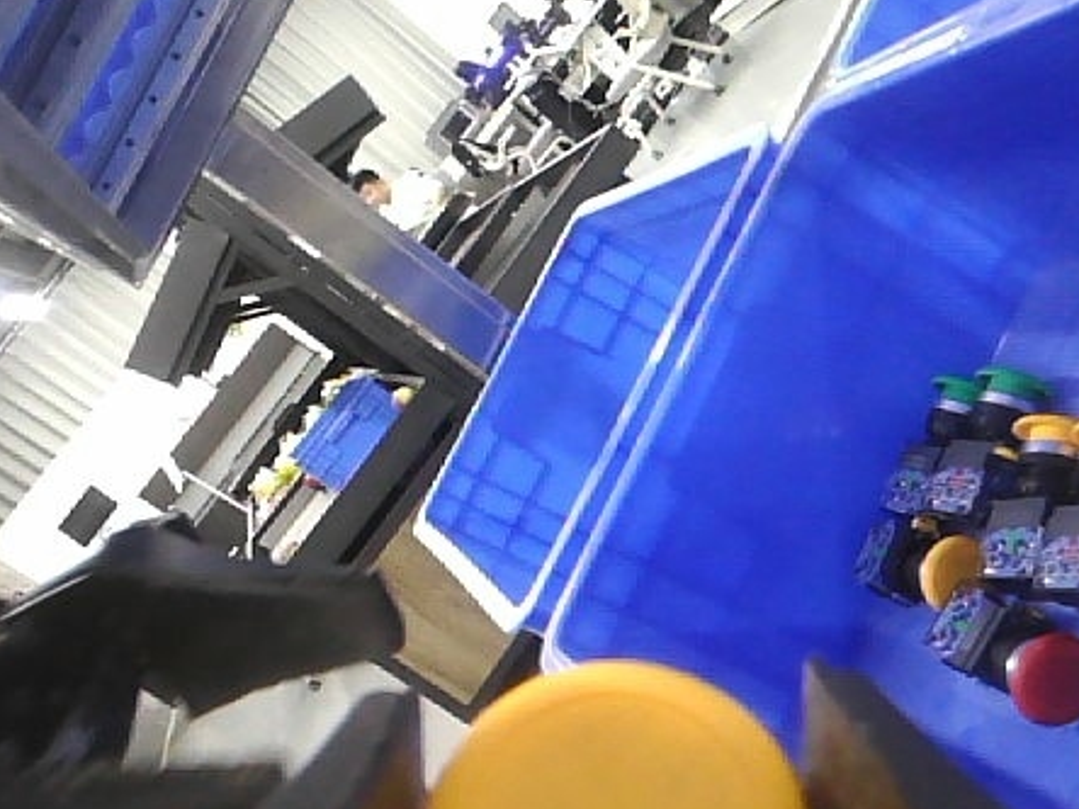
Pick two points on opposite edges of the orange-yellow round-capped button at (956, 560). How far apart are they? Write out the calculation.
Actual span: about 3.4 cm
Opposite edges: (922, 591), (977, 543)
Span in the image = sqrt((977 - 922)^2 + (591 - 543)^2) = 73 px
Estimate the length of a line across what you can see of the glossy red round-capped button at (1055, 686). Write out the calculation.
Actual span: about 3.7 cm
Opposite edges: (1055, 632), (1055, 725)
Span in the image = 725 - 632 = 93 px
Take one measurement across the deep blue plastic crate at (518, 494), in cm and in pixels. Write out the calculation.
Actual span: about 31.9 cm
Opposite edges: (471, 593), (682, 166)
Span in the image = sqrt((682 - 471)^2 + (593 - 166)^2) = 476 px
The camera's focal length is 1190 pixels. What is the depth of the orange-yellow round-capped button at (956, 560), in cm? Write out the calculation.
Depth = focal length * actual span / span in the image = 1190 * 3.4 / 73 = 55.4 cm
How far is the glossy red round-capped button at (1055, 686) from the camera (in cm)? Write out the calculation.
Depth = focal length * actual span / span in the image = 1190 * 3.7 / 93 = 47.3 cm
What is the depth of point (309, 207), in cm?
104.2
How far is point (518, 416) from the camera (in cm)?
105.6
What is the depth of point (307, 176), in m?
1.035
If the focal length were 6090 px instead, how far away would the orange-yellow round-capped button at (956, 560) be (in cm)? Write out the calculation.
Depth = focal length * actual span / span in the image = 6090 * 3.4 / 73 = 283.6 cm
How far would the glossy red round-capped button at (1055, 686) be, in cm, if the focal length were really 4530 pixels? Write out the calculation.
Depth = focal length * actual span / span in the image = 4530 * 3.7 / 93 = 180.2 cm
